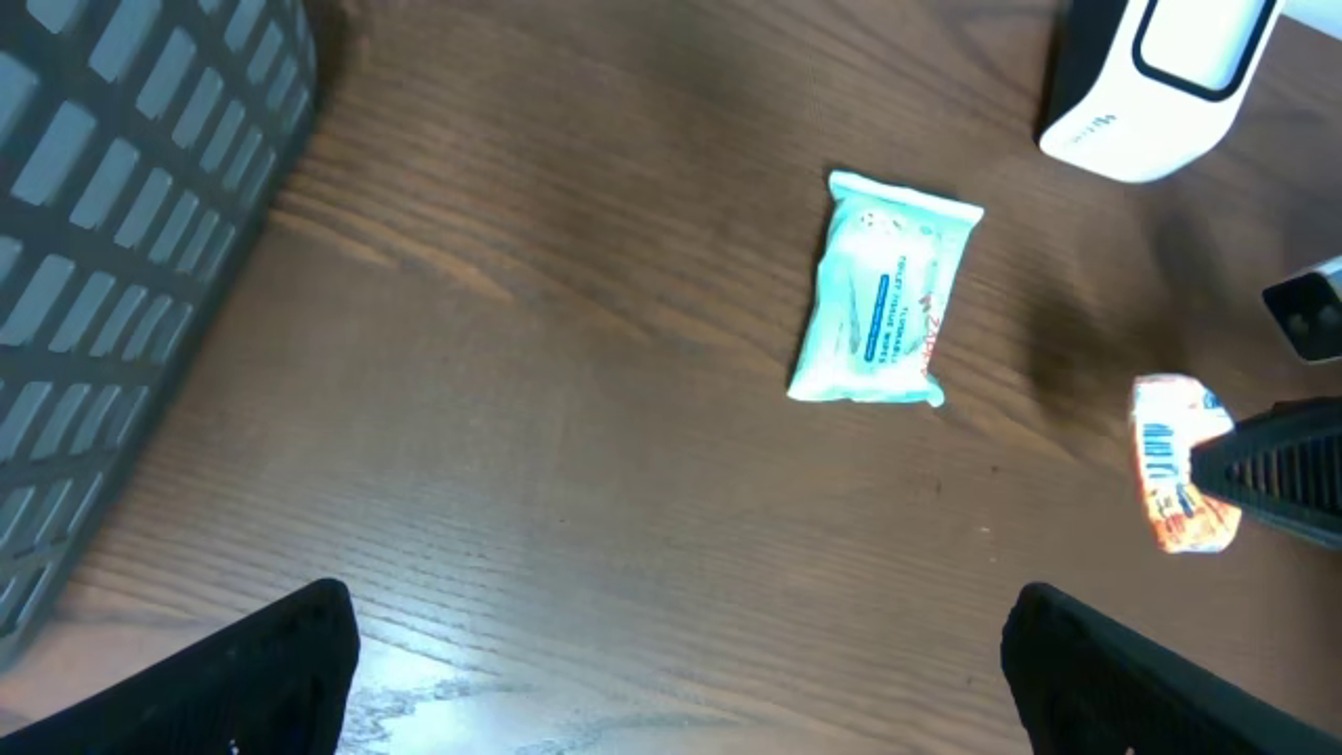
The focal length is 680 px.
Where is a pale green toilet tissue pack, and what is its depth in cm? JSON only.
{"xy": [902, 229], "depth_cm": 36.6}
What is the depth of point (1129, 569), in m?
0.42
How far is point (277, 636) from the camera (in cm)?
8.2
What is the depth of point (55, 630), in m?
0.30
